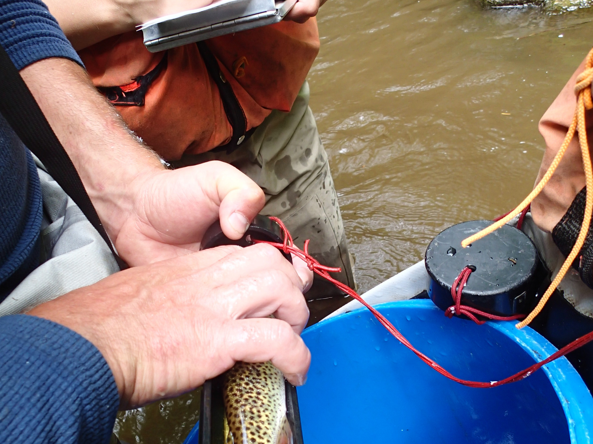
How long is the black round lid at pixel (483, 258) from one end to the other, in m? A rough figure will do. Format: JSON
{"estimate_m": 0.09}
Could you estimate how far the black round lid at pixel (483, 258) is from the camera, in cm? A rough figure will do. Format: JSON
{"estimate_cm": 54}
